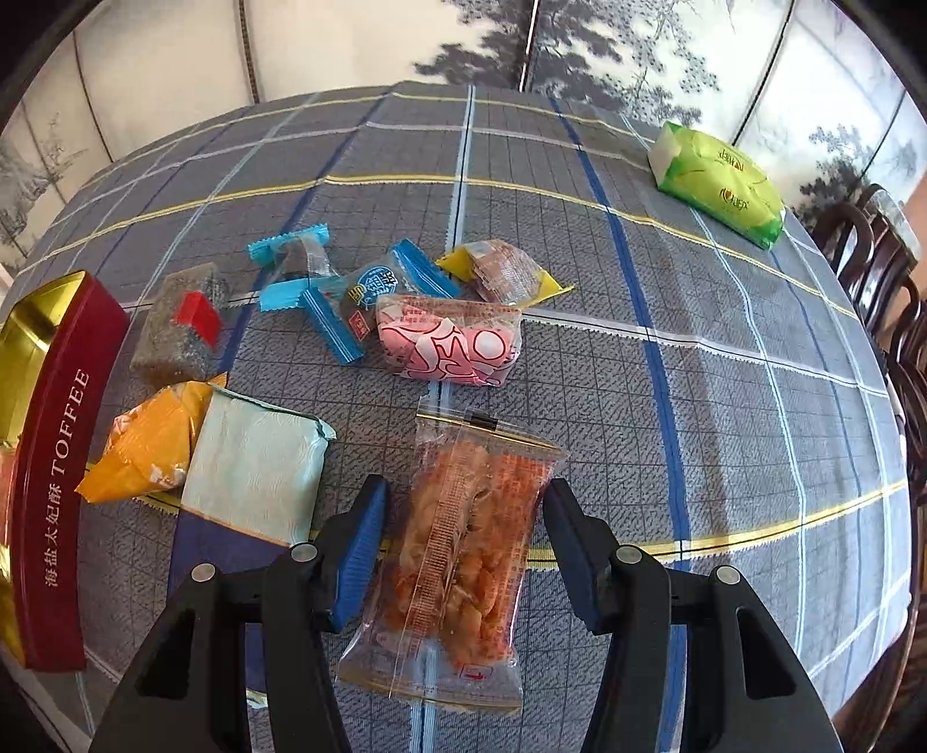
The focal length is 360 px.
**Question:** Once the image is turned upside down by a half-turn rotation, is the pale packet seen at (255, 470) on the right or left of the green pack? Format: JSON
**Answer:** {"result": "right"}

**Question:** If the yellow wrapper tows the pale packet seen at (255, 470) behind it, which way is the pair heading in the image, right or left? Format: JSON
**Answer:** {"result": "right"}

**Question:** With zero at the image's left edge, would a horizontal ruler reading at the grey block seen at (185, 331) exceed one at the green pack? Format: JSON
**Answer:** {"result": "no"}

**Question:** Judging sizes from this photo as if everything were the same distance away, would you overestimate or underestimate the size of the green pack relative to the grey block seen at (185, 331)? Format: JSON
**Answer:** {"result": "underestimate"}

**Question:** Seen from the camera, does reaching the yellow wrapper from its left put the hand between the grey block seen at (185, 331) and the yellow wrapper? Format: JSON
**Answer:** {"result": "yes"}

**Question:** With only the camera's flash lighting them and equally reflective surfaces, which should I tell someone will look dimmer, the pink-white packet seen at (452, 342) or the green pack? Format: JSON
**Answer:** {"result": "the green pack"}

